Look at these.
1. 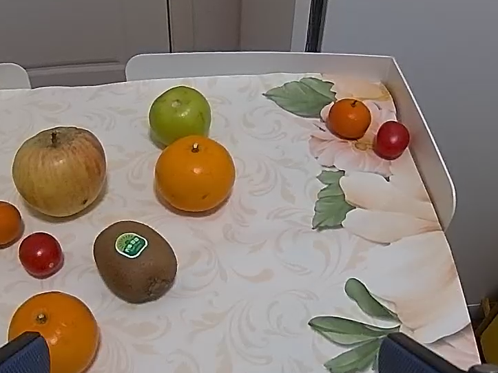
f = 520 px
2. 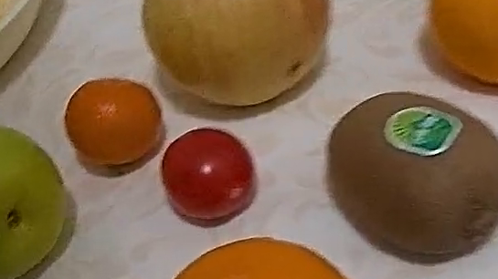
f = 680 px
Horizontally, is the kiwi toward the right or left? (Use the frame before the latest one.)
left
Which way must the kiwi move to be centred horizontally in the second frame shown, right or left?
left
